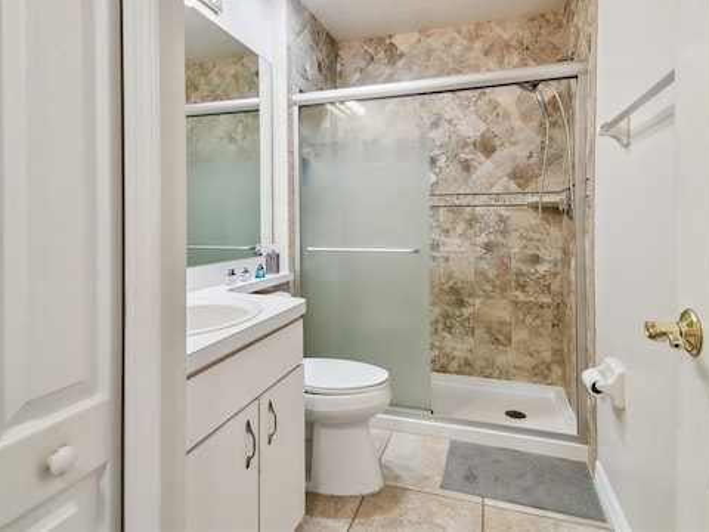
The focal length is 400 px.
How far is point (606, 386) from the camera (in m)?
1.500
